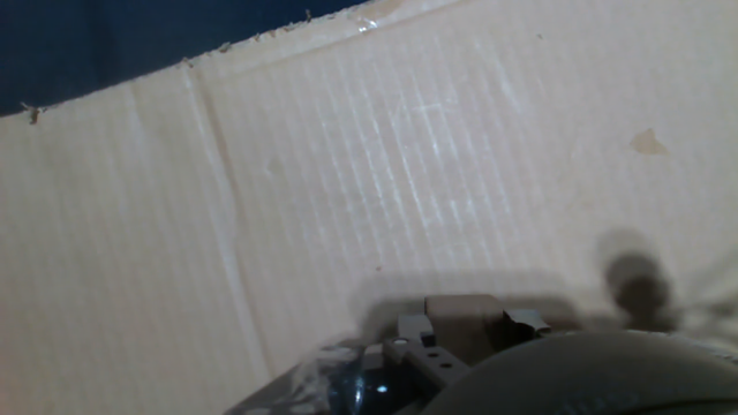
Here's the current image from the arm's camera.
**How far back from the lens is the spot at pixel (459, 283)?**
24.1 cm.

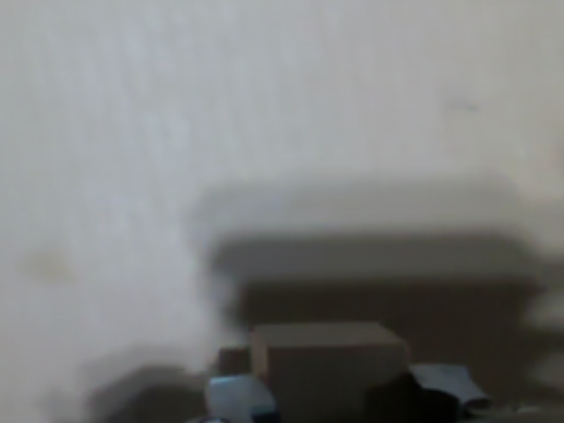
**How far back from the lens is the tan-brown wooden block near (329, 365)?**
18.4 cm.

